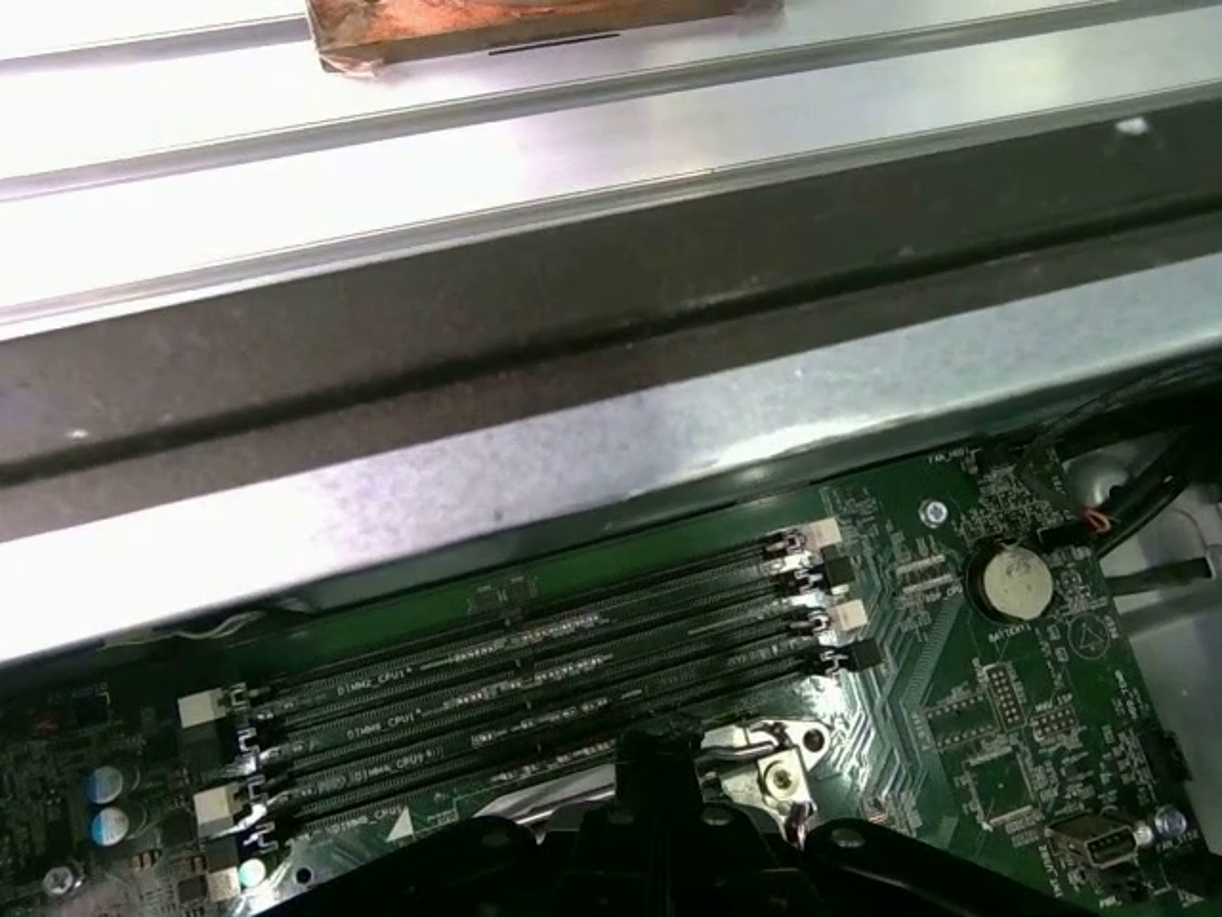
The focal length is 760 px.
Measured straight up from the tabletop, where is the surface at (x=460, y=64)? 0.0 cm
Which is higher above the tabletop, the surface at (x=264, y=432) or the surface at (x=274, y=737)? the surface at (x=264, y=432)
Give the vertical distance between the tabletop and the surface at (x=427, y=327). 16.7 cm
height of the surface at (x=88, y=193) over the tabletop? 0.0 cm
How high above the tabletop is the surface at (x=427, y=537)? 16.5 cm
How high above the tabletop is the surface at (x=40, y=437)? 16.7 cm
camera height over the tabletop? 21.2 cm
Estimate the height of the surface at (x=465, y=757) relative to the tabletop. 1.6 cm
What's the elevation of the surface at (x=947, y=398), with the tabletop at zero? 16.5 cm
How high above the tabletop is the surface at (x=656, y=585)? 1.7 cm
